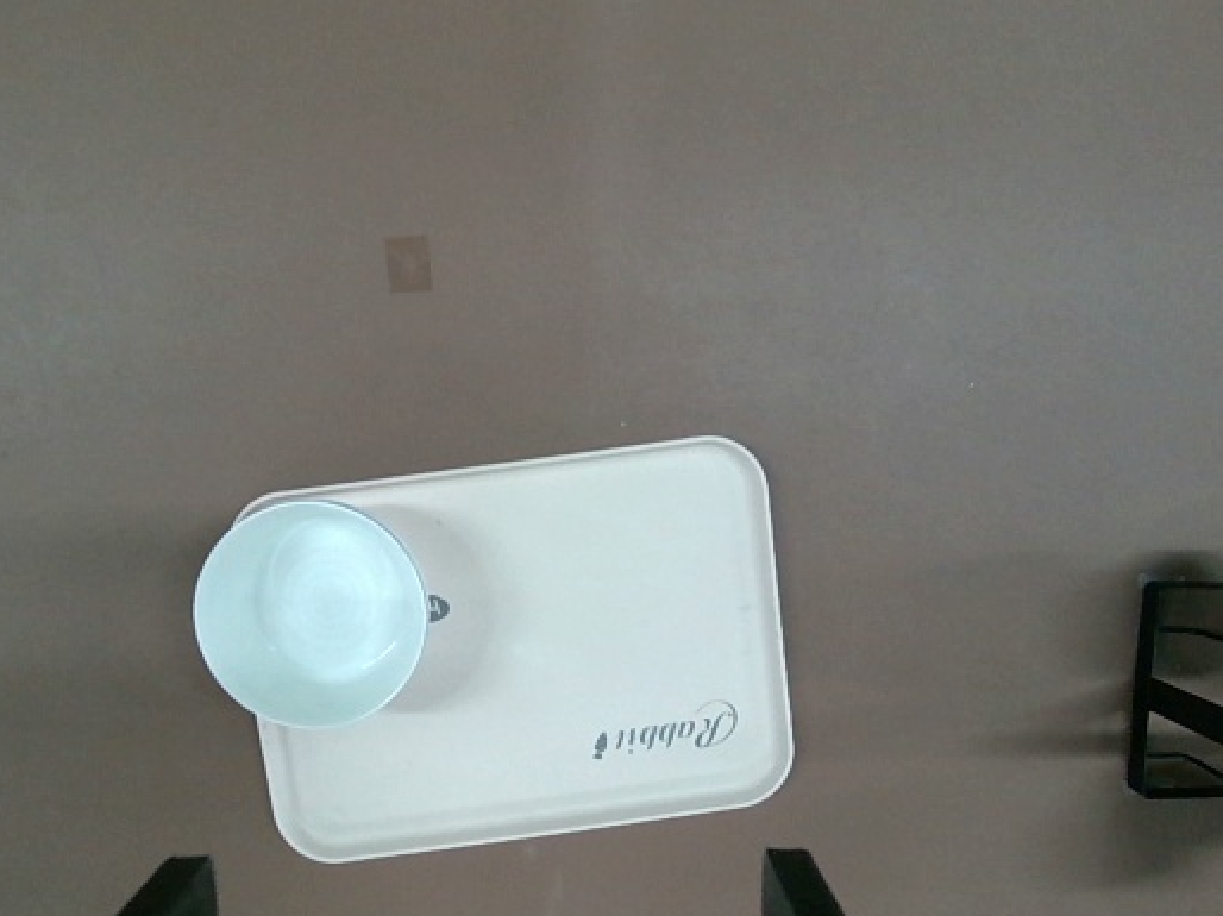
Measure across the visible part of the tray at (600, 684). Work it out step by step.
Physical size ~ 21.8 cm
Edges: (494, 467), (542, 832)
Apparent size = sqrt((542 - 494)**2 + (832 - 467)**2) = 368 px
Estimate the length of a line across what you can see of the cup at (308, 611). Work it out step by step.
Physical size ~ 11.9 cm
Edges: (229, 532), (392, 695)
Apparent size = sqrt((392 - 229)**2 + (695 - 532)**2) = 231 px
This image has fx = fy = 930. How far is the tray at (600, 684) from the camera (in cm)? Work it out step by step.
Distance = focal length * physical size / apparent size = 930 * 21.8 / 368 = 55.1 cm
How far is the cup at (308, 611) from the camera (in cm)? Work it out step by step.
Distance = focal length * physical size / apparent size = 930 * 11.9 / 231 = 47.9 cm
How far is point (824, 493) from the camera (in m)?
0.529
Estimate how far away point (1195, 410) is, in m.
0.528
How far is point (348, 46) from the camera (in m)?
0.492
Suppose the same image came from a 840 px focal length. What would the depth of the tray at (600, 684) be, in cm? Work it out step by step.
Distance = focal length * physical size / apparent size = 840 * 21.8 / 368 = 49.8 cm
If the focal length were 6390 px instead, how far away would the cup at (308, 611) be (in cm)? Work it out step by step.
Distance = focal length * physical size / apparent size = 6390 * 11.9 / 231 = 329.2 cm
